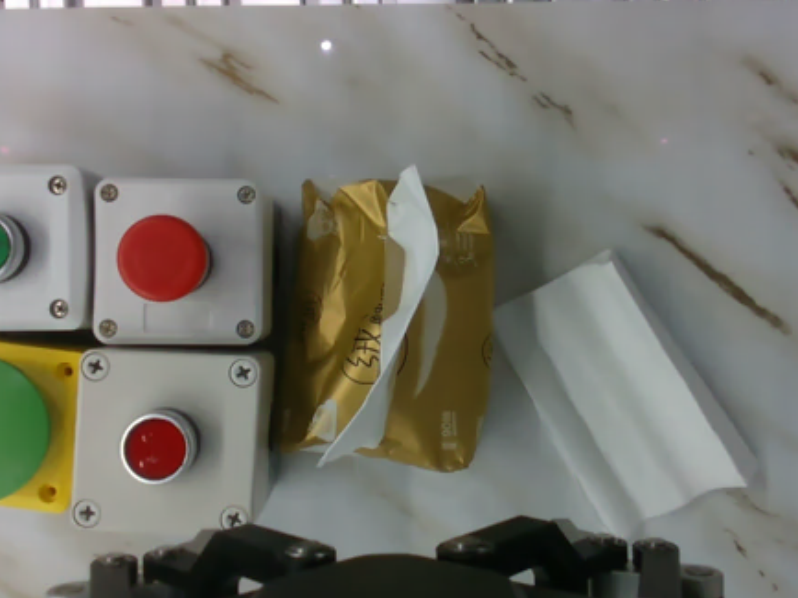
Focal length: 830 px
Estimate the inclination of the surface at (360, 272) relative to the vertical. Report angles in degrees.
about 60 deg
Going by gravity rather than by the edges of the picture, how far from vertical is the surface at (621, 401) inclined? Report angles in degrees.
about 72 deg
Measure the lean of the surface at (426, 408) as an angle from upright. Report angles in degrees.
about 63 deg
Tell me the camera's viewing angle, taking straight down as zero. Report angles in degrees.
about 1 deg
